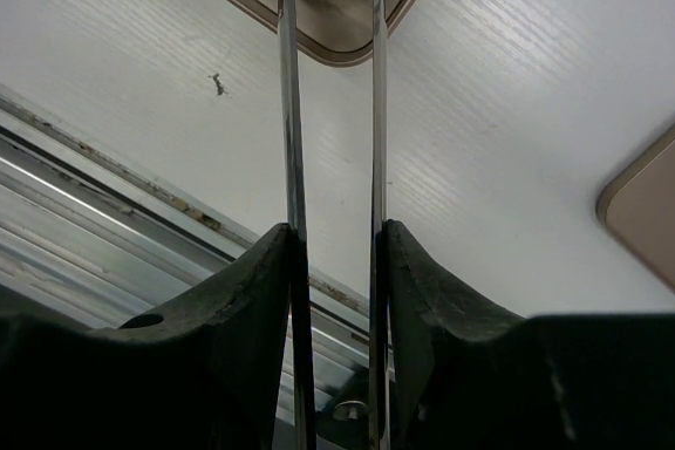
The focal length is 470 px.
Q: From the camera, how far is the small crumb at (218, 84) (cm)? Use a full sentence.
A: In camera coordinates, the small crumb at (218, 84) has a depth of 26.0 centimetres.
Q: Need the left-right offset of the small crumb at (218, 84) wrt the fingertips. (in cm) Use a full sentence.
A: In the left-right direction, the small crumb at (218, 84) is displaced from the claw by 7.2 centimetres to the left.
